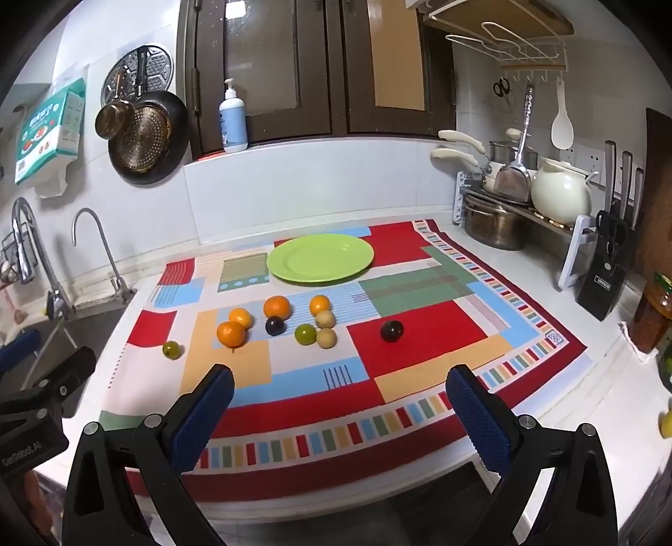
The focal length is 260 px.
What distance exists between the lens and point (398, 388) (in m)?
0.270

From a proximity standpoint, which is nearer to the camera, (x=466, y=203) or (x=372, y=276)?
(x=372, y=276)

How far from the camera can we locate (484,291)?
0.416m

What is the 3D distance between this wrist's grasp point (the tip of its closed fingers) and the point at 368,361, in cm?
18.7

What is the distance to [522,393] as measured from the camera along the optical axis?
234 mm

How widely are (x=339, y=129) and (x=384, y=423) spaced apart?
640mm

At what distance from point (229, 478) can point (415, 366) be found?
0.793 ft

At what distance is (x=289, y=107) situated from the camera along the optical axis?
1.703 feet

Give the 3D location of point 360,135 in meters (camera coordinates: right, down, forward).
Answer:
(0.054, -0.400, 0.590)

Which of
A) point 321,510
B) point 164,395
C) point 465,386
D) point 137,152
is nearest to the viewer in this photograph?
point 465,386

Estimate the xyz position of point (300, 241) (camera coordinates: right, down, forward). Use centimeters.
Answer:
(-9.0, -10.9, 58.4)

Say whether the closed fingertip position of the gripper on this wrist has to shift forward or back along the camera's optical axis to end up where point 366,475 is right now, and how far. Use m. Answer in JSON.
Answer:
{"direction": "forward", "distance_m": 0.057}

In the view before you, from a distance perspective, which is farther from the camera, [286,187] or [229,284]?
[286,187]

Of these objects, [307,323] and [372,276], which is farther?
[372,276]

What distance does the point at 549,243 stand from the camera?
0.550 meters

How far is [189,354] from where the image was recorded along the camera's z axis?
319mm

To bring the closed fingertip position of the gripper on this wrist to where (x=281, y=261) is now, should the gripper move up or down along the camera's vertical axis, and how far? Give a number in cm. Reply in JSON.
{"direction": "up", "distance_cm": 9.3}

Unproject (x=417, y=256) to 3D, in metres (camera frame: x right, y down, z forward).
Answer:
(0.166, -0.070, 0.537)

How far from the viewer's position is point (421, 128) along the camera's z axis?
61.2 centimetres

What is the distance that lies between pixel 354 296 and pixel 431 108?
60.8 cm

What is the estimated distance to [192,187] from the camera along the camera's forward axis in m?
0.491

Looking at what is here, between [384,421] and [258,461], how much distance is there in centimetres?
13.1

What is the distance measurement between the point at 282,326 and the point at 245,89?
57.3 centimetres

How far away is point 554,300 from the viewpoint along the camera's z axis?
37.4 cm

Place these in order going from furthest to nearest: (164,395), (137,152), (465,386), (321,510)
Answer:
(137,152) > (164,395) > (321,510) > (465,386)

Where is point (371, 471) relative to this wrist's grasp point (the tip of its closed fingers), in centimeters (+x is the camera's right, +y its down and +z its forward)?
(2.7, 12.7, 6.1)

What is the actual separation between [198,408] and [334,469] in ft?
0.579
